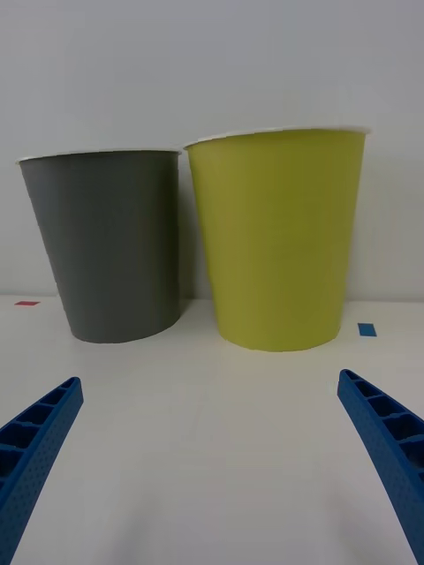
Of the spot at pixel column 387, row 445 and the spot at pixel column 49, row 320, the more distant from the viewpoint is the spot at pixel column 49, row 320.
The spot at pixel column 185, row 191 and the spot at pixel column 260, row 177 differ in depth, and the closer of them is the spot at pixel column 260, row 177.
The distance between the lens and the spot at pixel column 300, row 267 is 0.356 m.
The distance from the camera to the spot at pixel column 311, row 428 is 0.269 m.
